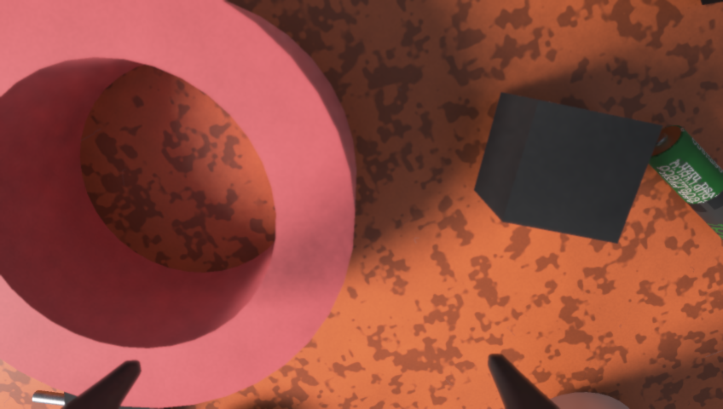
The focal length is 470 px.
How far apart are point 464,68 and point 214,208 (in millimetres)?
98

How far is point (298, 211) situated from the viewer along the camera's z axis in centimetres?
11.6

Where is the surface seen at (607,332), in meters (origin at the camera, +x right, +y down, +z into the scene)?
(0.096, 0.050, 0.181)

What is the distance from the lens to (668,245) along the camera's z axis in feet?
0.56

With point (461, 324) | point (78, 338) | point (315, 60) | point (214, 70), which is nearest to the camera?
point (214, 70)

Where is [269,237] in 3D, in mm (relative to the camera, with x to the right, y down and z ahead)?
(-33, 12, 169)

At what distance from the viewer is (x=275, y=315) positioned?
12.4 centimetres

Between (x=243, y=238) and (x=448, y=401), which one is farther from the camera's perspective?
(x=448, y=401)

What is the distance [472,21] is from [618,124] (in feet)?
0.18

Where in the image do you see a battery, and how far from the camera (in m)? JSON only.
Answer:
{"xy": [691, 174], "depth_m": 0.148}

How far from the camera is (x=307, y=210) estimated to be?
0.380 ft

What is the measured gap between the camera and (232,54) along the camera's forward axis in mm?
105

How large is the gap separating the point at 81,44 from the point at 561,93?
0.14 metres

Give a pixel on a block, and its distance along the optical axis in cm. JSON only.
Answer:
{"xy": [563, 167], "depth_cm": 12.7}

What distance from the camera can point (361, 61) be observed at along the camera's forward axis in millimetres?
151

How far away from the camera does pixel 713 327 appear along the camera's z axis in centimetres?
18.1

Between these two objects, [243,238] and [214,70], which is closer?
[214,70]

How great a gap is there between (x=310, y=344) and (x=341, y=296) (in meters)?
0.02

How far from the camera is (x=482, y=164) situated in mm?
160
